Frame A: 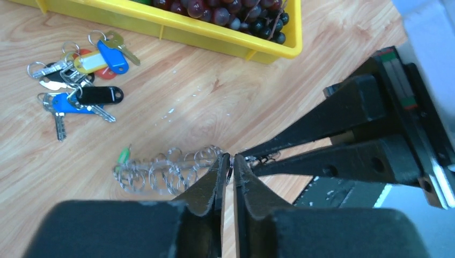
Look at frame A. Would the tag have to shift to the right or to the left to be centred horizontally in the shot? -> right
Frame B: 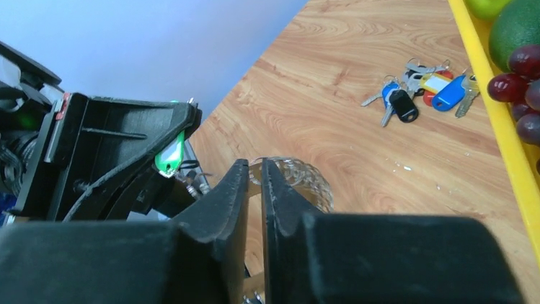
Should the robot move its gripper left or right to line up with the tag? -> right
